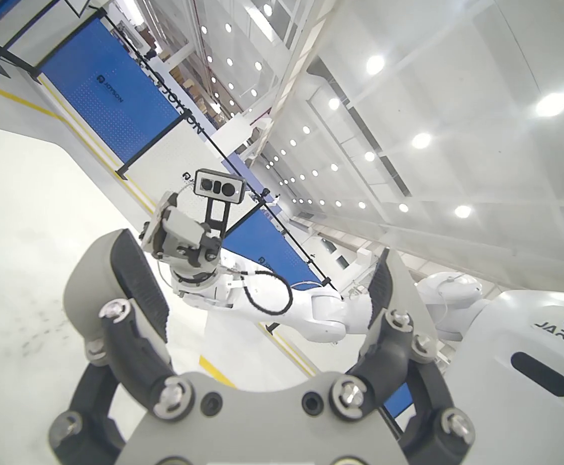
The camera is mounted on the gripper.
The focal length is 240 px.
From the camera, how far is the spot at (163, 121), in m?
2.739
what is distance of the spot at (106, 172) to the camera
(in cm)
249.7
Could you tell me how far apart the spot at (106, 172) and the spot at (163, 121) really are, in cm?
87.5
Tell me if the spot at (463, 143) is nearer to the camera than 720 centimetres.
Yes.
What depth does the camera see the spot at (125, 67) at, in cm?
253.7
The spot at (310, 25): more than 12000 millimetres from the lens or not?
No.
